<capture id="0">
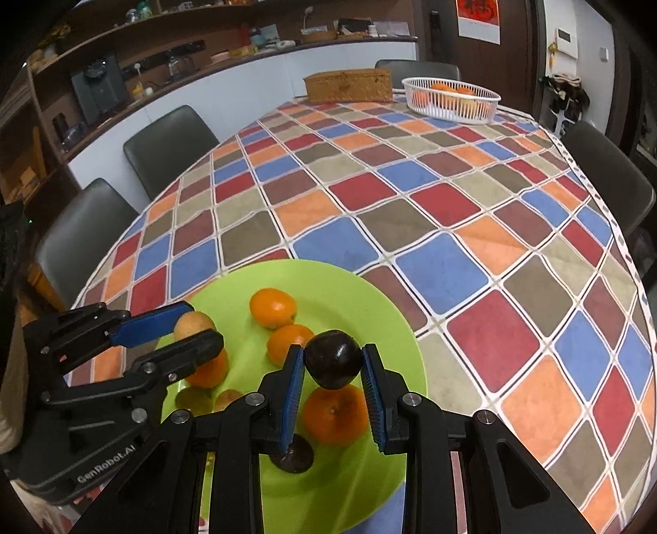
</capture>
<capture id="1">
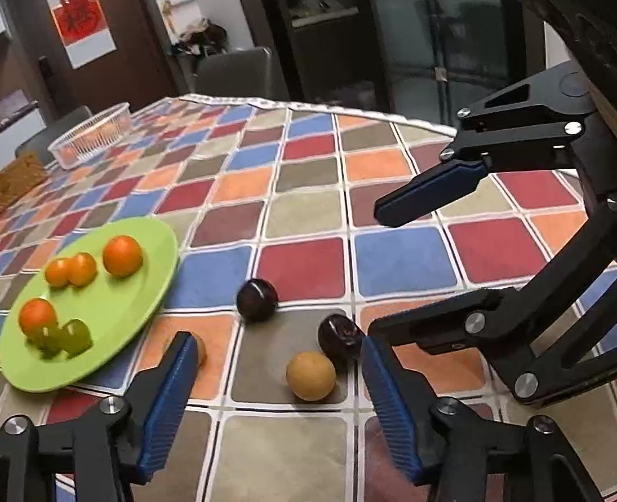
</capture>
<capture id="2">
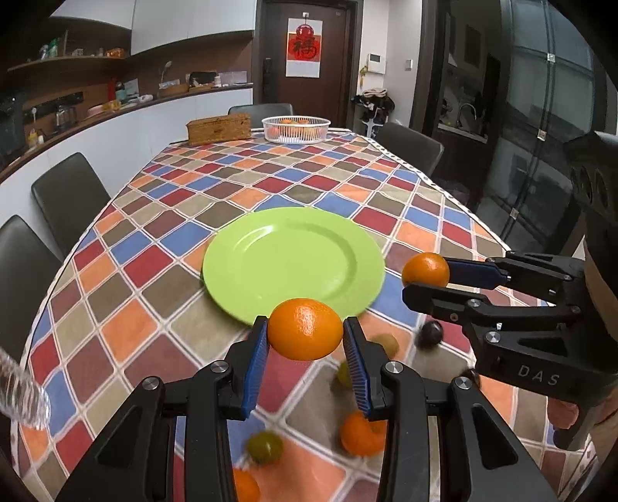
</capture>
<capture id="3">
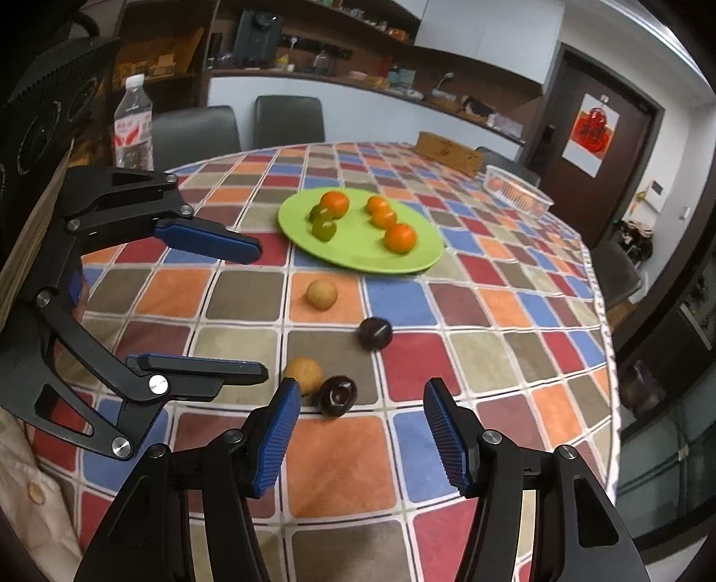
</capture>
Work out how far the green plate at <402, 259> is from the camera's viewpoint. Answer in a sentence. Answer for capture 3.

The green plate at <402, 259> has a depth from the camera of 12.2 inches.

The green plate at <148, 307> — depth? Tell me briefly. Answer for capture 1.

The depth at the green plate at <148, 307> is 9.1 inches.

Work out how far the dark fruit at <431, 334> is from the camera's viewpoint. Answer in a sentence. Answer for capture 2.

Relative to the camera, the dark fruit at <431, 334> sits at a depth of 8.1 inches.

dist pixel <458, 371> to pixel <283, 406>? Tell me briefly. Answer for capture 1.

Straight-line distance, pixel <458, 371> to pixel <283, 406>: 3.9 inches.

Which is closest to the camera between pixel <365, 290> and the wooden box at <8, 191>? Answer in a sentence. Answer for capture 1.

Depth-wise, of pixel <365, 290> and the wooden box at <8, 191>, the nearer is pixel <365, 290>.

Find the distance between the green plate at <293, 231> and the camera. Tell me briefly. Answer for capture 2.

The depth of the green plate at <293, 231> is 13.4 inches.

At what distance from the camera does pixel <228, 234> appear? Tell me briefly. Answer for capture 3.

The distance from the camera to pixel <228, 234> is 5.1 inches.

